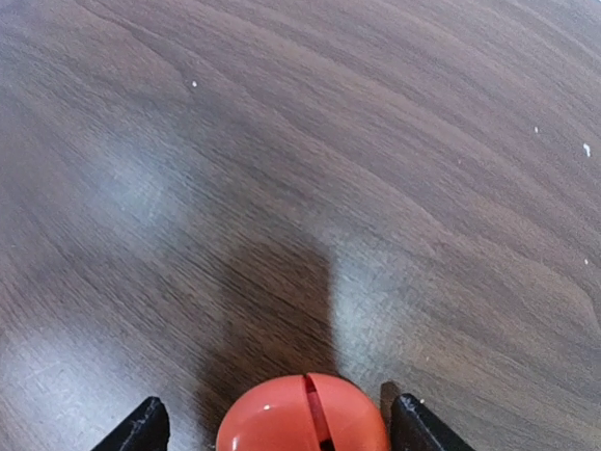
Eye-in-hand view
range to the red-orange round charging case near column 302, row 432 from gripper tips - 9 mm.
